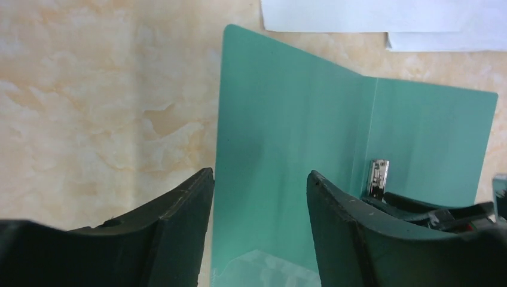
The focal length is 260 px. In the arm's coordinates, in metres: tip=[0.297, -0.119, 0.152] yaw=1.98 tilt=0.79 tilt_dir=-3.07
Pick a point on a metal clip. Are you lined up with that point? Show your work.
Metal clip: pixel (379, 168)
Spot straight below the gripper: (217, 145)
Offset right in the picture ~ 0.209 m
Offset up in the picture ~ -0.038 m
Picture right, in the arm's axes = (cos(yaw), sin(yaw)) = (cos(1.98), sin(1.98)) = (-0.398, 0.917)
Picture up, in the arm's axes = (-sin(yaw), cos(yaw)) = (-0.917, -0.398)
Move = offset right * picture right + offset up * picture up = 0.209 * (-0.398, 0.917) + (-0.038) * (-0.917, -0.398) = (-0.048, 0.207) m
Goal = tip + move = (0.297, -0.119) + (-0.048, 0.207) = (0.249, 0.088) m
Length of the move = sqrt((-0.048)**2 + 0.207**2) = 0.212 m
Lined up (within 0.02 m)? 0.212 >= 0.02, so no
